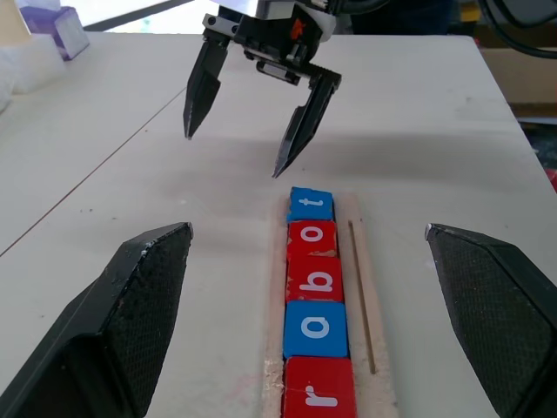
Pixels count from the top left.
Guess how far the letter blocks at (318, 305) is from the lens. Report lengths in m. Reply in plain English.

About 0.182 m.

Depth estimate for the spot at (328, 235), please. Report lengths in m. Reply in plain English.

Approximately 0.220 m.

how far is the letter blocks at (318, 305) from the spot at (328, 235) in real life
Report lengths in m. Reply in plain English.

It comes to 0.052 m.

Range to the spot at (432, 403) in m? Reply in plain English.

Estimated at 0.150 m.

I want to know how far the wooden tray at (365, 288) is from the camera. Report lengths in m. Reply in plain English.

Its depth is about 0.193 m.

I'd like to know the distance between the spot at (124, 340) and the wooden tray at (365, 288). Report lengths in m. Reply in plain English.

It's about 0.153 m.

